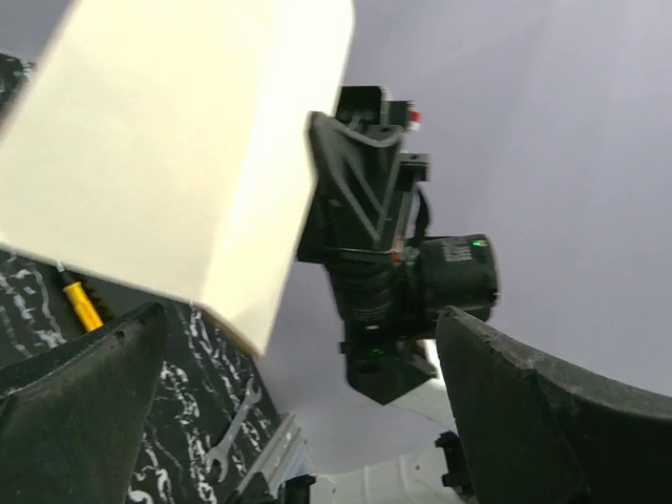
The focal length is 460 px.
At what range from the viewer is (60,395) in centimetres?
8.1

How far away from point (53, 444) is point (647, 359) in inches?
35.13

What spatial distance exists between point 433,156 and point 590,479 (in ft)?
2.422

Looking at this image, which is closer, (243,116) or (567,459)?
(567,459)

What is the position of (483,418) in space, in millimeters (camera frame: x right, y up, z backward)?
(35, -40, -110)

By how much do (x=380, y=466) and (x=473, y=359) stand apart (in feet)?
1.737

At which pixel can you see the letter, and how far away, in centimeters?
(174, 158), 13.9 centimeters

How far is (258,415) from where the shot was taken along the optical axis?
0.822 metres

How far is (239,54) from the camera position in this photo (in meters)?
0.165

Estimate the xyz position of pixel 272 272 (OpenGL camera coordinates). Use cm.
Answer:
(-2.5, -0.8, -17.8)

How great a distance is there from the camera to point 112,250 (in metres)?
0.120

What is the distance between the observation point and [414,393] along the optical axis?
40.1 centimetres

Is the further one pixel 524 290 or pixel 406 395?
pixel 524 290

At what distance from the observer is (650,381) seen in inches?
30.31

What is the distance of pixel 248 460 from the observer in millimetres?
744

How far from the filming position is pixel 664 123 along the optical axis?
68.4 cm

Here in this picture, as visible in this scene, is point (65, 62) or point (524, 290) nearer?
point (65, 62)

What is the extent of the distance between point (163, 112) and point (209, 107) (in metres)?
0.019
